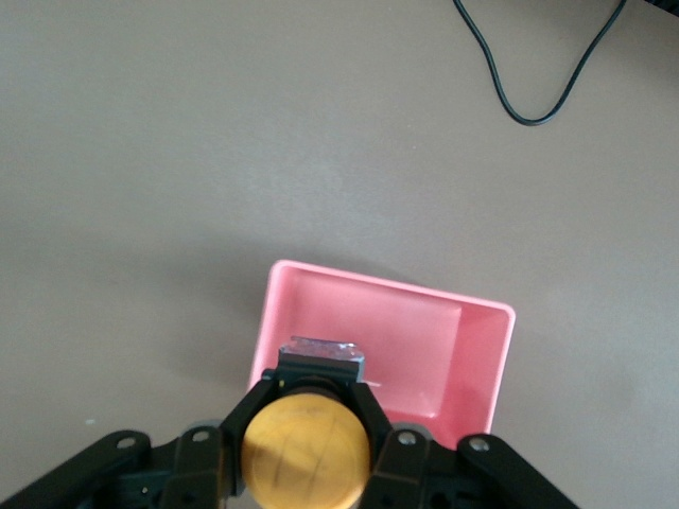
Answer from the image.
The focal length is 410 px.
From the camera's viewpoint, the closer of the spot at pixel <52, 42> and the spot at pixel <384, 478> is the spot at pixel <384, 478>.
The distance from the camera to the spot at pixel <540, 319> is 31.2 centimetres.
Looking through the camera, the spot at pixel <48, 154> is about 29.7 centimetres away.
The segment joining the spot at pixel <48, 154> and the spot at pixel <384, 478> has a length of 32.9 centimetres.
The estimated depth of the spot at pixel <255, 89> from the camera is 30.0 centimetres.
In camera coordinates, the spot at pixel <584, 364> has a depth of 31.4 centimetres.
